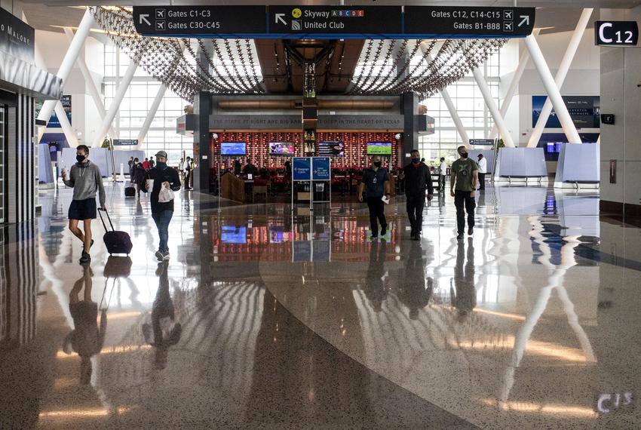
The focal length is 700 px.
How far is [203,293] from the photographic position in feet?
24.1

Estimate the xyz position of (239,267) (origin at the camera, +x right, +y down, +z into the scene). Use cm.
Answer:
(-106, 69, 921)

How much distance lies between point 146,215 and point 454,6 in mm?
9335

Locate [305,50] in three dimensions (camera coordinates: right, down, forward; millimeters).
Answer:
(-538, -6027, 25766)

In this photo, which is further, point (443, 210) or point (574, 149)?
point (574, 149)

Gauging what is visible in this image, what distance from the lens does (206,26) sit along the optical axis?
13570 mm

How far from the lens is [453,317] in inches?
241

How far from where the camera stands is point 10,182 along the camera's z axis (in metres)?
16.2

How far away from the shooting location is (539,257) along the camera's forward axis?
10.1 m

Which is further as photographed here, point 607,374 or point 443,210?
point 443,210

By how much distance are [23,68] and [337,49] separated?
1242cm

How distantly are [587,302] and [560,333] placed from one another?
141cm

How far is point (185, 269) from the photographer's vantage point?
8984 millimetres

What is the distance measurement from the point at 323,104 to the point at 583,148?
44.5ft

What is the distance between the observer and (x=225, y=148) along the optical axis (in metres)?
37.8

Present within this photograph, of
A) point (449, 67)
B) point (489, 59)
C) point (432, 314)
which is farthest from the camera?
point (489, 59)

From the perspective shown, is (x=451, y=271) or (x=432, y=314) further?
(x=451, y=271)

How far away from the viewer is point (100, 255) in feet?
34.4

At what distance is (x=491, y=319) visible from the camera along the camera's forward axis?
19.9 feet

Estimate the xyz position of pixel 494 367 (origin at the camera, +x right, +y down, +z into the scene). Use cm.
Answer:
(114, 101, 464)

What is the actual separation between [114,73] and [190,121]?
33644 millimetres

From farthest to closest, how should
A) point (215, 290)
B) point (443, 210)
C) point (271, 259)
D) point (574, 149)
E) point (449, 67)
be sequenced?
1. point (574, 149)
2. point (449, 67)
3. point (443, 210)
4. point (271, 259)
5. point (215, 290)

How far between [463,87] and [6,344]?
65.7m
